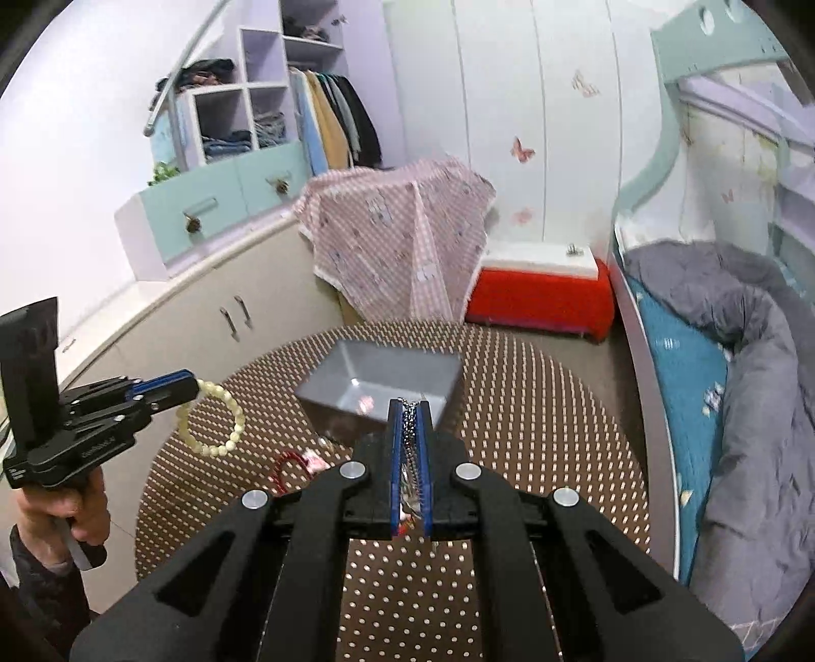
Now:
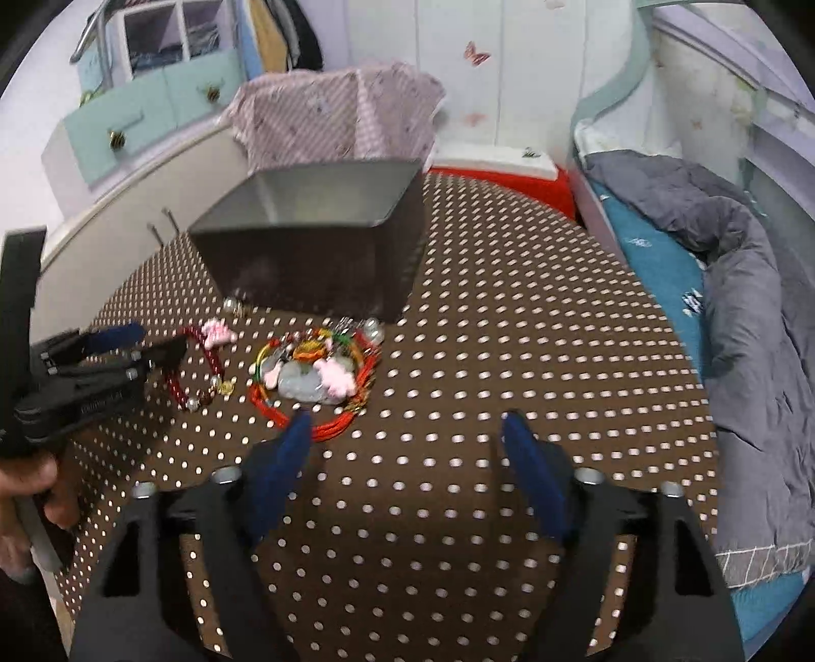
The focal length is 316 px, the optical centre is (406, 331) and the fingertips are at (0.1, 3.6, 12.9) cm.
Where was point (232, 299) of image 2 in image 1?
[325, 438]
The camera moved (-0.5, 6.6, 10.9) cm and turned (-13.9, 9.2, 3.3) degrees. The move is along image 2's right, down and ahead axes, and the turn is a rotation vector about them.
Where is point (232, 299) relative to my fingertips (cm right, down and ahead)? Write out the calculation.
Same point in image 1: (325, 438)
Lens distortion: too large to triangulate
Depth ~ 20.4 cm
Right of the camera ~ -12.7 cm
Down from the camera ~ -2.4 cm
Offset = (right, down, depth) - fingertips = (-12.7, -2.4, 20.4) - (0.1, 3.6, 12.9) = (-12.8, -6.0, 7.5) cm
Would the fingertips close on that exact spot? no
